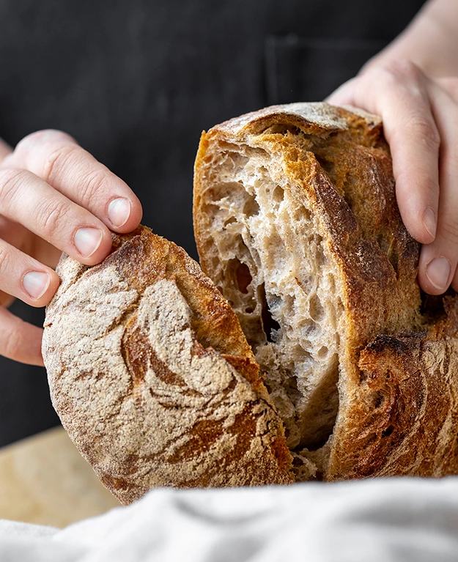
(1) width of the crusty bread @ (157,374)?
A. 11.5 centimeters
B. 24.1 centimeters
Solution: A
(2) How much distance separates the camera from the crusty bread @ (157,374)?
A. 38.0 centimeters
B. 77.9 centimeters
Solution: A
